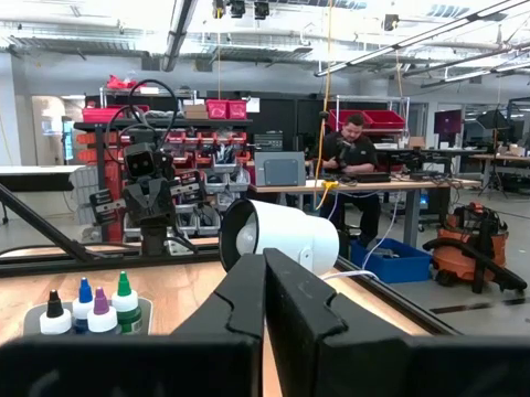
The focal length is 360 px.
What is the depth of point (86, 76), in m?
4.893
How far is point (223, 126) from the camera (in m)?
2.317
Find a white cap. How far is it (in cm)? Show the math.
Location: (102, 321)
Edges: (88, 323), (116, 317)
Size in the image = √((116 - 88)² + (323 - 317)²) = 29 px
Real size ≈ 2.5 cm
Distance from the camera = focal length × real size / size in the image = 360 × 2.5 / 29 = 31.0 cm
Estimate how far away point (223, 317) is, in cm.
6.4
